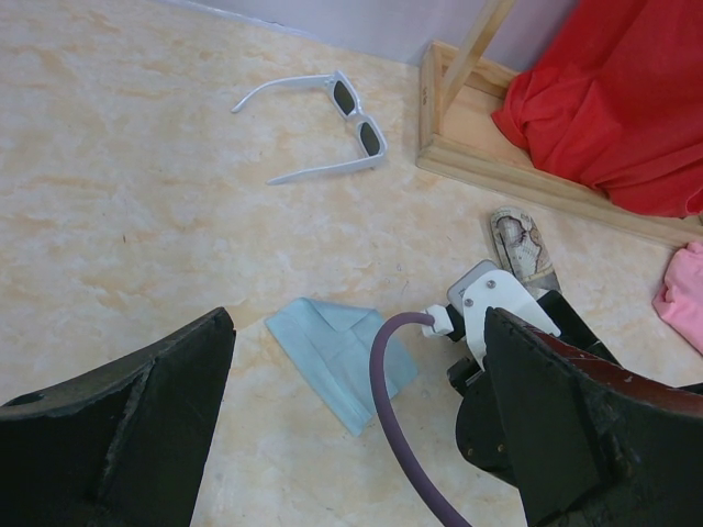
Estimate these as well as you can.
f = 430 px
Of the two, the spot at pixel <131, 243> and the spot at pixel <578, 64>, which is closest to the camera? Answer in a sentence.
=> Of the spot at pixel <131, 243> and the spot at pixel <578, 64>, the lower depth value goes to the spot at pixel <131, 243>.
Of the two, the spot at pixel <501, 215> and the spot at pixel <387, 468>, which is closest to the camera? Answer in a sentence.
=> Of the spot at pixel <501, 215> and the spot at pixel <387, 468>, the lower depth value goes to the spot at pixel <387, 468>.
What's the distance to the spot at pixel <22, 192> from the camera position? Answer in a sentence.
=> In this image, the depth of the spot at pixel <22, 192> is roughly 405 mm.
